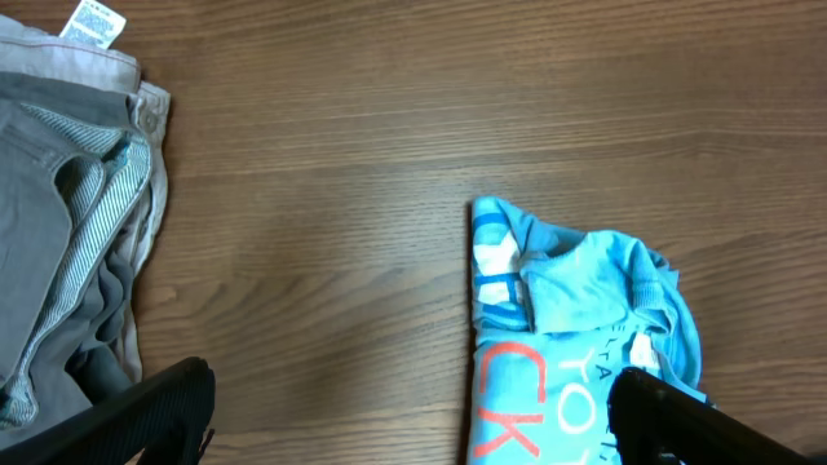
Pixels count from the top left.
Q: Which sideways direction, right or left, would not bring the gripper nearer to the white tag at (96, 25) as the camera sees it?
A: right
Q: To get the white tag at (96, 25) more centred, should the arm rotate the camera a bit left?
A: yes
